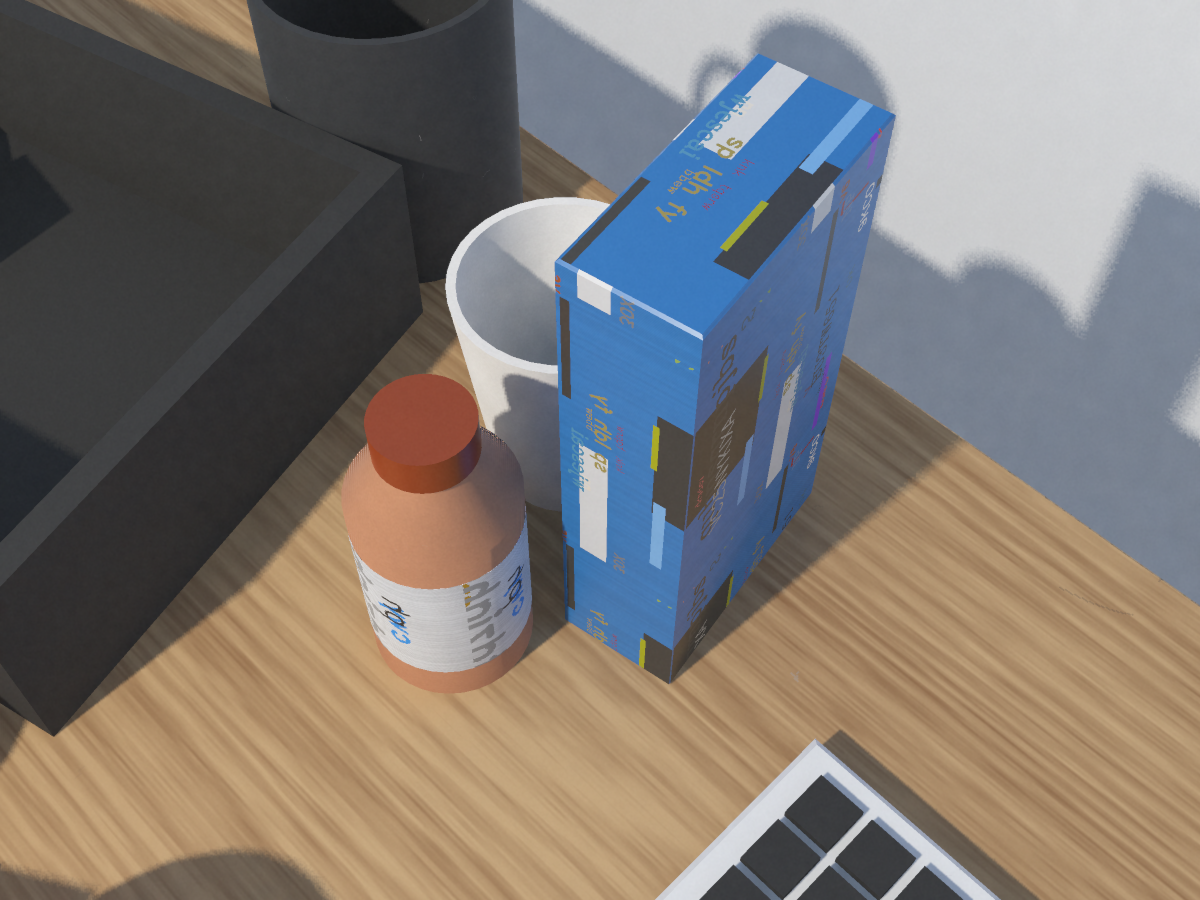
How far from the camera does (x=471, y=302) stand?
45.4 centimetres

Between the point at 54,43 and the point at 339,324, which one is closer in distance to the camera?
the point at 339,324

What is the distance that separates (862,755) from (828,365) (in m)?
0.12

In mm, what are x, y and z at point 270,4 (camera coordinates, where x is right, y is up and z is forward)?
(-117, 158, 512)

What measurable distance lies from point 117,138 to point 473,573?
261mm

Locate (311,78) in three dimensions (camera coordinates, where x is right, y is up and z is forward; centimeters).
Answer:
(-9.5, 12.3, 47.8)

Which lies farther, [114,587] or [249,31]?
[249,31]

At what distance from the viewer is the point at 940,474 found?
0.50 meters

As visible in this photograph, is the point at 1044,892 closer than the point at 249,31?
Yes

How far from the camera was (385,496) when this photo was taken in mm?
387

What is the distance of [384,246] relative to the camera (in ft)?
1.63

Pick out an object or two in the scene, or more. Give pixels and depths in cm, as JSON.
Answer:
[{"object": "box", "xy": [708, 354], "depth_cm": 32.6}]

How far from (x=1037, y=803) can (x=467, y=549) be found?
19.0 cm

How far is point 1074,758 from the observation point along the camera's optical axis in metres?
0.44

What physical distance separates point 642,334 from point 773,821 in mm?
164

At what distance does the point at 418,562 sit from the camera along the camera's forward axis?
1.285 ft

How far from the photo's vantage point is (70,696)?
444mm

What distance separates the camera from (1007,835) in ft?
1.41
